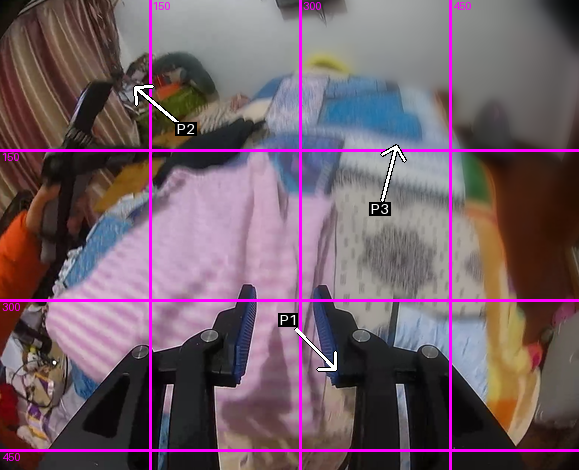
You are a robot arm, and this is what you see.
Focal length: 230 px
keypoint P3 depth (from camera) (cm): 35.6
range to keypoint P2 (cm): 130.8
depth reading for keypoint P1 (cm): 6.3
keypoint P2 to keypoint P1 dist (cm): 219.3
